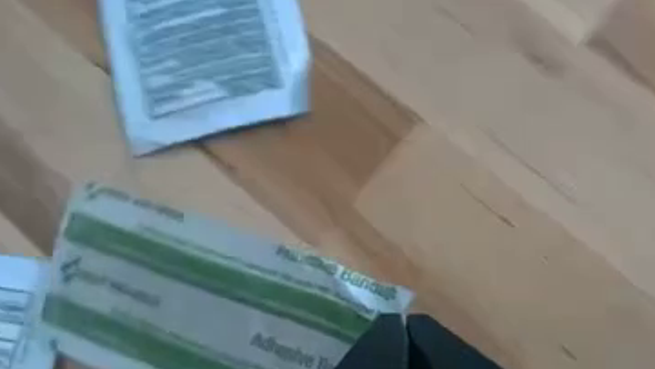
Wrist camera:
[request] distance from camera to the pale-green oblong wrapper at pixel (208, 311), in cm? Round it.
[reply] 14
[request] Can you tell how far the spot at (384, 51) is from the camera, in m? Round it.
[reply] 0.16
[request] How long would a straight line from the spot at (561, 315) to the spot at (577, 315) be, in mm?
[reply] 4
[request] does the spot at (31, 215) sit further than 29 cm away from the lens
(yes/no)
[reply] No.
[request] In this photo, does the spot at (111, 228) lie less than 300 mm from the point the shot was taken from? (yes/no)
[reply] Yes.
